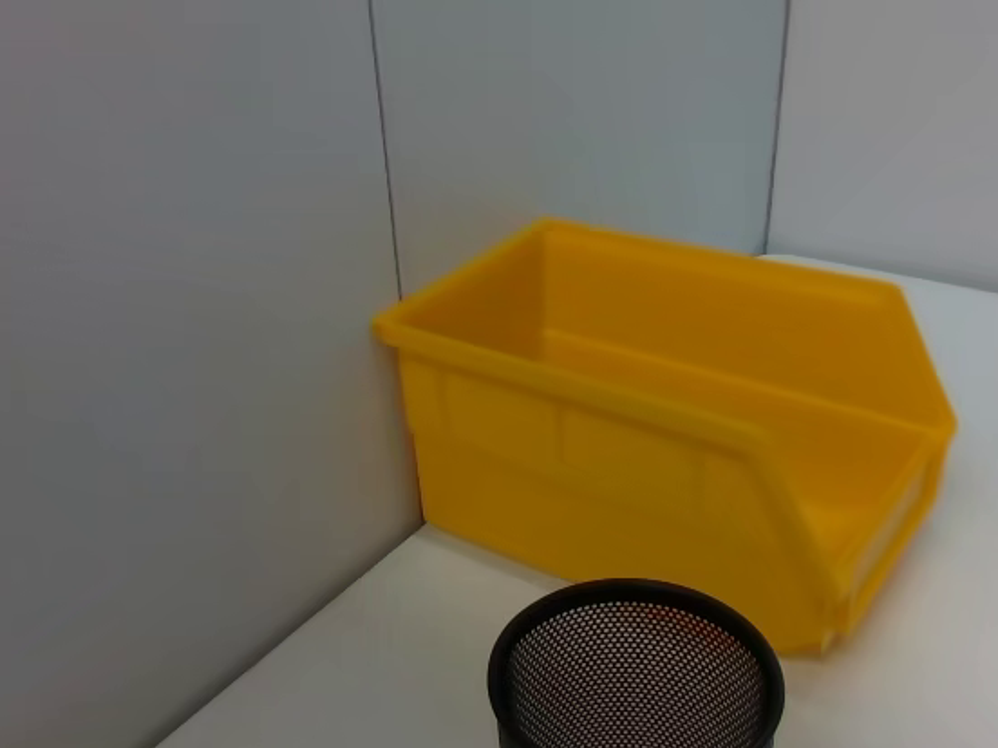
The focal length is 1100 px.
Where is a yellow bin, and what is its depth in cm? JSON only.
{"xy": [724, 425], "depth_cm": 39.3}
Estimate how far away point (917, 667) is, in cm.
45.1
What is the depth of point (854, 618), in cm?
43.0
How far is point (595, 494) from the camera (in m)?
0.46
